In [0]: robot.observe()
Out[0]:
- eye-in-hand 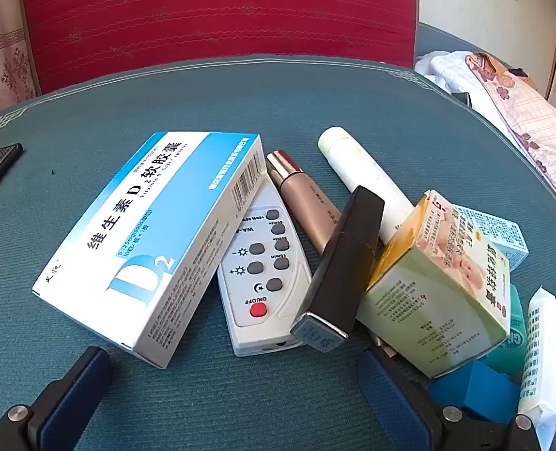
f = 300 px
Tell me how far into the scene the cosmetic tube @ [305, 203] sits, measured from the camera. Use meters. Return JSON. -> {"estimate_m": 0.151}
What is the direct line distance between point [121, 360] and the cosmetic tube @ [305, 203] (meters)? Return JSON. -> {"estimate_m": 0.112}
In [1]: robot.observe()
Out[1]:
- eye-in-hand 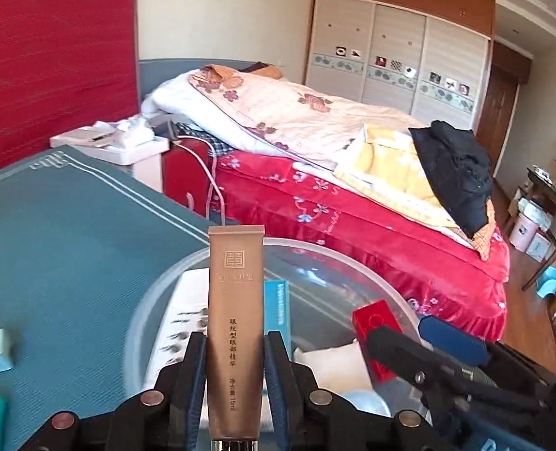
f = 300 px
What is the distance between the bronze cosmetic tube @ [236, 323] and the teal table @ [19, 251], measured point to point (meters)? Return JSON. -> {"estimate_m": 0.299}
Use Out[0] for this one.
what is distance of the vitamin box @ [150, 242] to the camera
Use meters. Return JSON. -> {"estimate_m": 0.101}
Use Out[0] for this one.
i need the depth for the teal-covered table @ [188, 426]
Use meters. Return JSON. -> {"estimate_m": 0.079}
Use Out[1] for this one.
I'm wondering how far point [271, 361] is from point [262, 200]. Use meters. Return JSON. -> {"estimate_m": 1.301}
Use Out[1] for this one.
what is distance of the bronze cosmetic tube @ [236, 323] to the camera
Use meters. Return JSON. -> {"estimate_m": 0.111}
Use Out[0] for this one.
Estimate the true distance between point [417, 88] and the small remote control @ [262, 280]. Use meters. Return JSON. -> {"estimate_m": 0.446}
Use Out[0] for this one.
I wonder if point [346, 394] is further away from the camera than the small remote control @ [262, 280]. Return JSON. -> {"estimate": false}
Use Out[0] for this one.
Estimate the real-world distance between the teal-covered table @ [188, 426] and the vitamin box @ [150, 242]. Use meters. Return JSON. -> {"estimate_m": 0.067}
